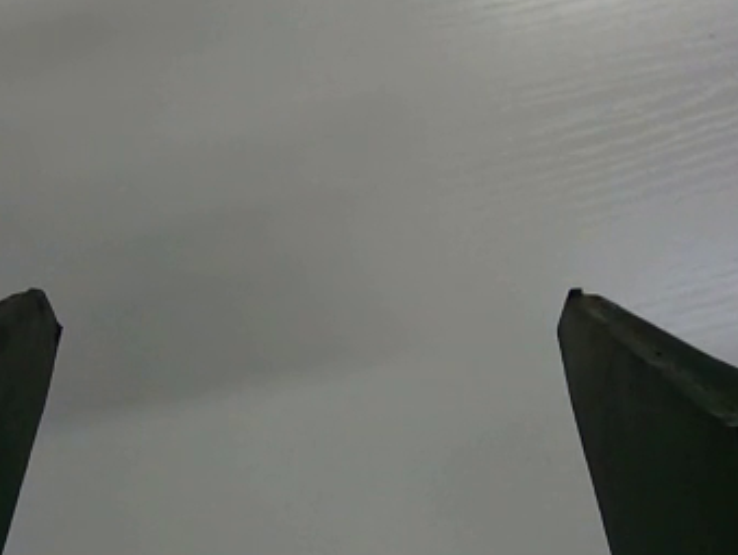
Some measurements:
Looking at this photo, what's the depth of the surface at (371,473), in m?
0.336

Guess how far the surface at (660,349) is from the lens. (Unit: m)
0.114

Which is more close to camera, the surface at (192,96) or the surface at (362,547)?
surface at (192,96)

what is distance of the surface at (201,381) to the camera
(Unit: m)
0.322

What's the spatial distance between the surface at (660,349) and the surface at (371,473), in m?
0.234

Is the separation between the surface at (236,199) and the camera under 0.13 meters? Reply YES or NO.
NO

